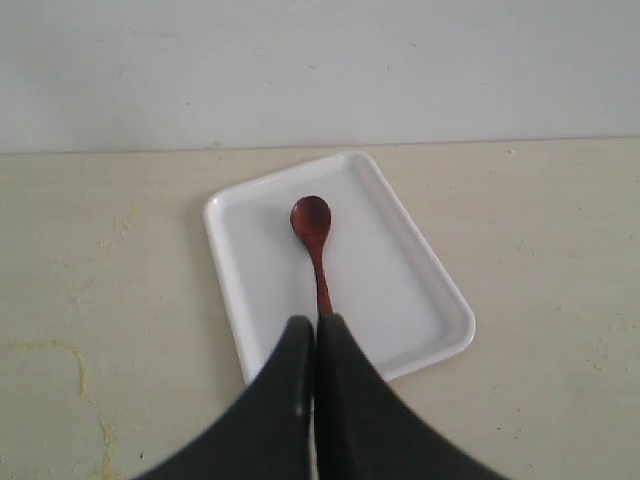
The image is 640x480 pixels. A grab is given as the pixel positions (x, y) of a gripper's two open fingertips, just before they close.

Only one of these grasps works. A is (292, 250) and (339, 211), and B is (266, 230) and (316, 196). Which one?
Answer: A

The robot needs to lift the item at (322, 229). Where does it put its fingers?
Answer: [[280, 233], [341, 233]]

